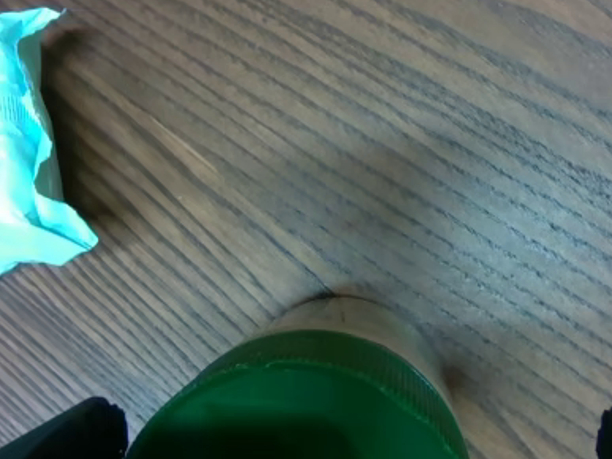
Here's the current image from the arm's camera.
### Need depth of the green-lidded jar at (304, 439) from the camera. Roughly is fine.
3 in.

### Would you need to slide right to line up with the green-lidded jar at (304, 439)? Answer yes or no.
No.

